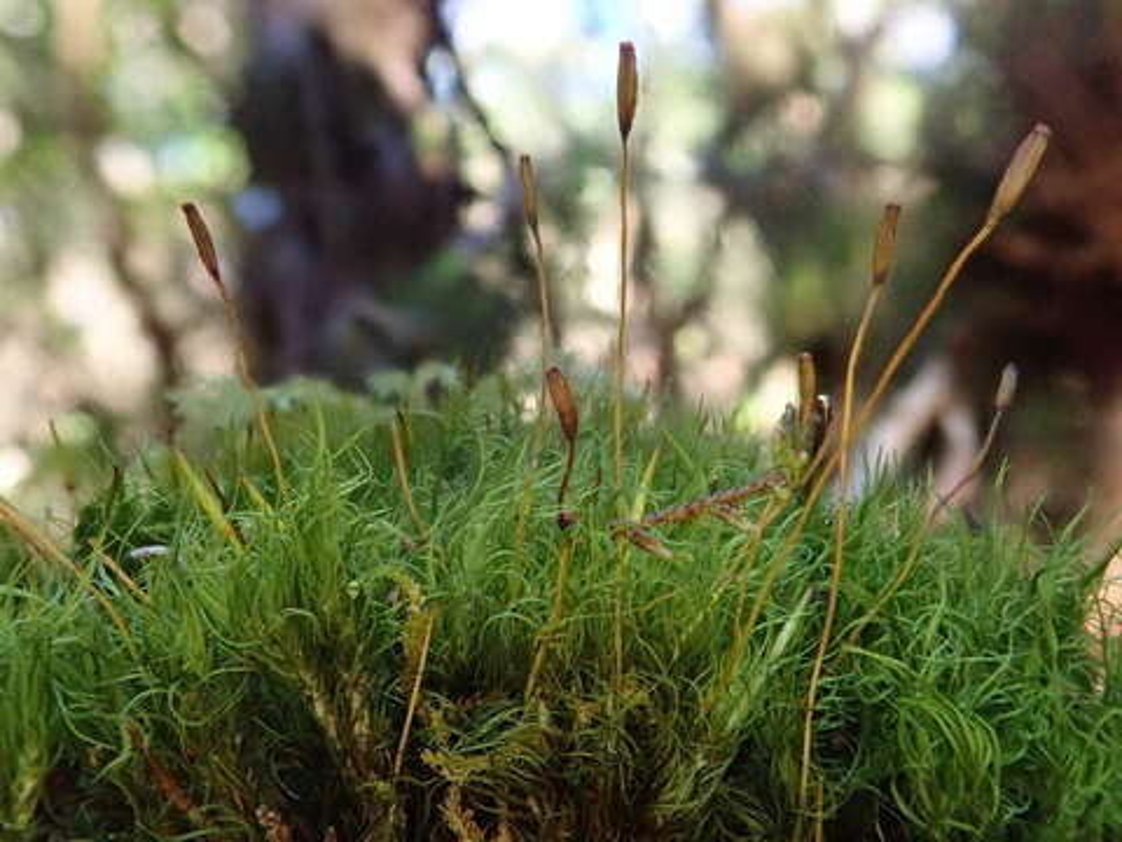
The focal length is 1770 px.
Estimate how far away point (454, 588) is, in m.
0.053
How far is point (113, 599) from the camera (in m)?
0.056
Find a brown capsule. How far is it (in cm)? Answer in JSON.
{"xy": [1020, 171], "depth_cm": 5.0}
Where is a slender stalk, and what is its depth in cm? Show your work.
Position in the image: (842, 478)
Edge pixels: (800, 805), (889, 206)
Size in pixels = sqrt((889 - 800)^2 + (805 - 206)^2) = 606 px
Actual size ≈ 1.7 cm
Depth = focal length * actual size / size in pixels = 1770 * 1.7 / 606 = 5.0 cm
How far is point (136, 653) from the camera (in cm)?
5.2
